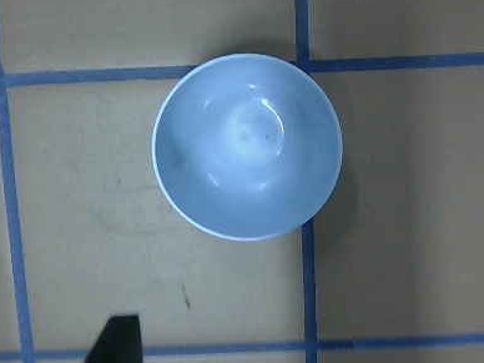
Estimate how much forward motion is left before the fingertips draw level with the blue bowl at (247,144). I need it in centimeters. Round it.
31 centimeters.

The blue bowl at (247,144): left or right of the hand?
Left.

